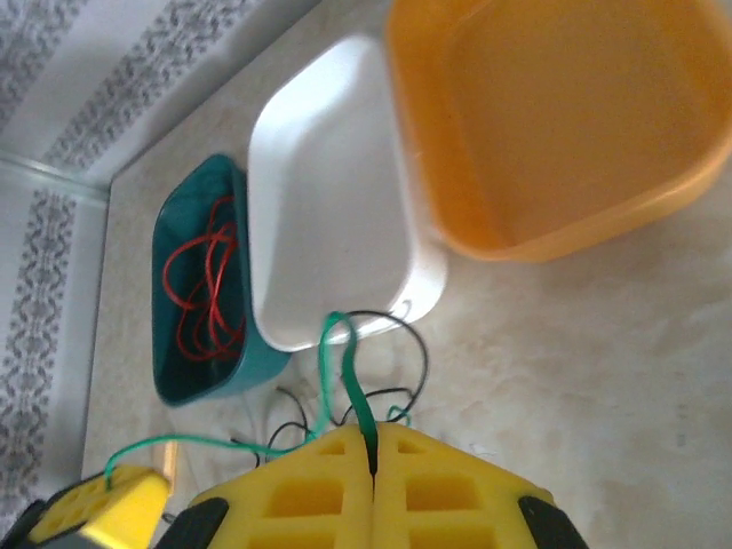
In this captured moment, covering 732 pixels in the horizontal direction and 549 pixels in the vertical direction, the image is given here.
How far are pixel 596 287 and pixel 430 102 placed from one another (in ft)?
0.580

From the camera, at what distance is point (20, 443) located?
27.06 inches

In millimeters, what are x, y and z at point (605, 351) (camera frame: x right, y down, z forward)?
(139, 42, 260)

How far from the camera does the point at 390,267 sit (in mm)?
370

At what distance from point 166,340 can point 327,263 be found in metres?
0.205

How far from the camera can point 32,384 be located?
0.719 m

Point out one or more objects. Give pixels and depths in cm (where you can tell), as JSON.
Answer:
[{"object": "teal tray", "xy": [183, 383], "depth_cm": 46.8}, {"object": "red cable", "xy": [200, 279]}]

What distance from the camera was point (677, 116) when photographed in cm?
25.6

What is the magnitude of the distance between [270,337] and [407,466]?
0.955 feet

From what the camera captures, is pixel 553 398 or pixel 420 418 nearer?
pixel 553 398

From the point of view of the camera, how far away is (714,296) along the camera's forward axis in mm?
233

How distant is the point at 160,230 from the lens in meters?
0.522

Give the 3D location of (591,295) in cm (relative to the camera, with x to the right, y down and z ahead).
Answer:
(13.7, 1.0, 27.1)

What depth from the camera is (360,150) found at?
16.44 inches

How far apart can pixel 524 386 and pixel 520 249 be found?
0.325 feet

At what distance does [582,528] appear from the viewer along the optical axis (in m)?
0.251

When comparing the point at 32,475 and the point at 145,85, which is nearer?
the point at 145,85

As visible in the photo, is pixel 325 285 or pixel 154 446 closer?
pixel 325 285
